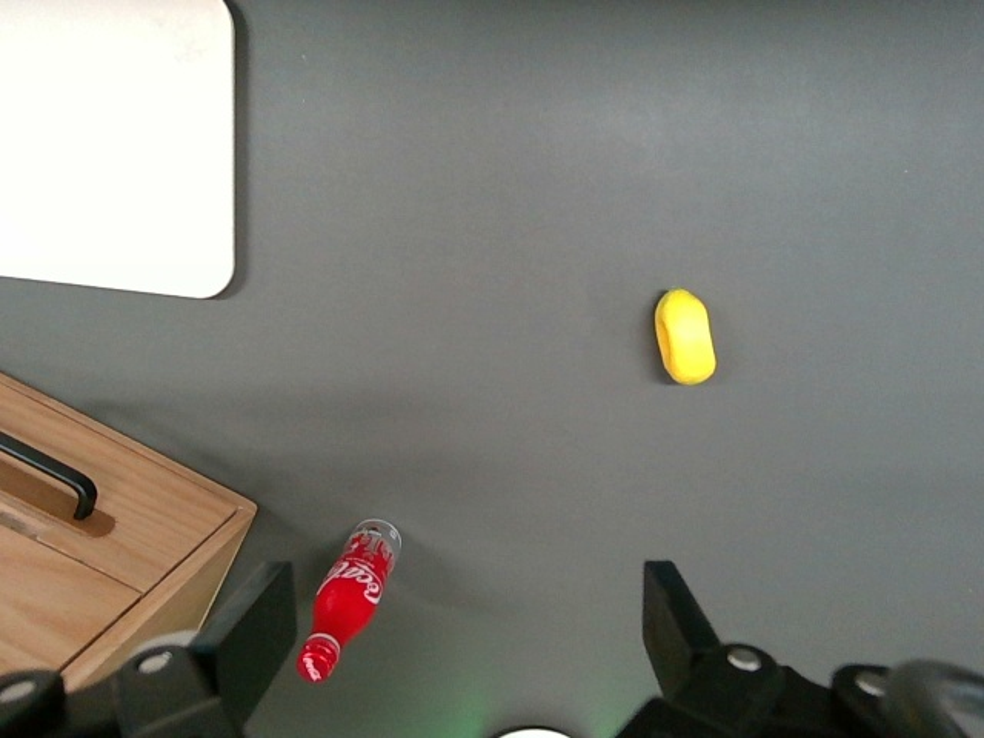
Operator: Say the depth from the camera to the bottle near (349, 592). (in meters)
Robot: 0.495
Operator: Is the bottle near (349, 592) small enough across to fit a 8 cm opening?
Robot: Yes
